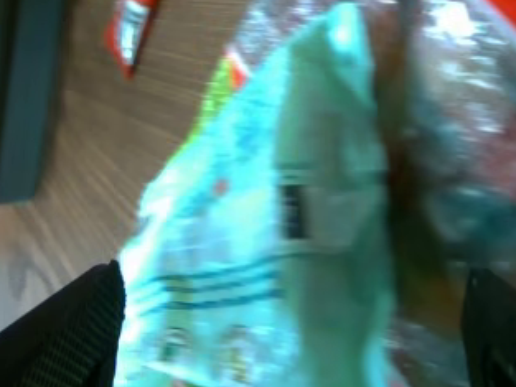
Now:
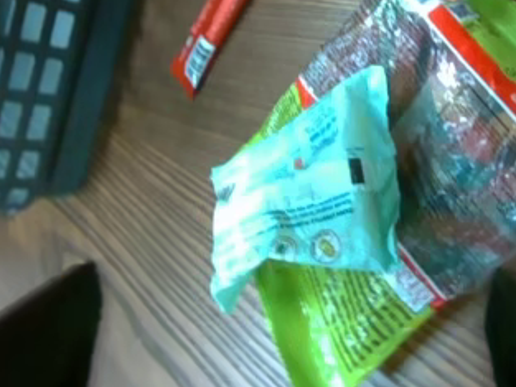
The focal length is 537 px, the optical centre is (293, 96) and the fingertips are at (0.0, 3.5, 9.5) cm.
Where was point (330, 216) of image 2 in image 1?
[247, 299]
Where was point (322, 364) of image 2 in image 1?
out of view
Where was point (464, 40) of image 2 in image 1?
out of view
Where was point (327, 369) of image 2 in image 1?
out of view
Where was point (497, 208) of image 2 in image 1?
out of view
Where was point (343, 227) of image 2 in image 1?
[265, 325]
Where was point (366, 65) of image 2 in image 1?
[322, 13]
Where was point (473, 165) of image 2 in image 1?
[506, 211]
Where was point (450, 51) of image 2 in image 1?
out of view
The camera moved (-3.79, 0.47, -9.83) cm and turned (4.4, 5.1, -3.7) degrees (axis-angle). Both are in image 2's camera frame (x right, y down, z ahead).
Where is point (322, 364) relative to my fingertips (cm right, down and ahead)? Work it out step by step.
In image 1: out of view, so can't triangulate
Depth by eye ≈ 23.0 cm
Right of the camera = (x − centre x) × depth / focal length = (322 − 293) × 23.0 / 537 = 1.2 cm
Down from the camera = (y − centre y) × depth / focal length = (364 − 96) × 23.0 / 537 = 11.5 cm
From the fingertips = (right, down, depth) − fingertips = (1.2, 11.5, 23.0) − (0.0, 3.5, 9.5) = (1.2, 8.0, 13.5) cm
Between the fingers? no
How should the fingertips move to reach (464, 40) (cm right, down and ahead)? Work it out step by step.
In image 1: out of view, so can't triangulate
Depth by eye ≈ 20.8 cm
Right of the camera = (x − centre x) × depth / focal length = (464 − 293) × 20.8 / 537 = 6.6 cm
Down from the camera = (y − centre y) × depth / focal length = (40 − 96) × 20.8 / 537 = -2.2 cm
From the fingertips = (right, down, depth) − fingertips = (6.6, -2.2, 20.8) − (0.0, 3.5, 9.5) = (6.6, -5.7, 11.3) cm
Between the fingers? no
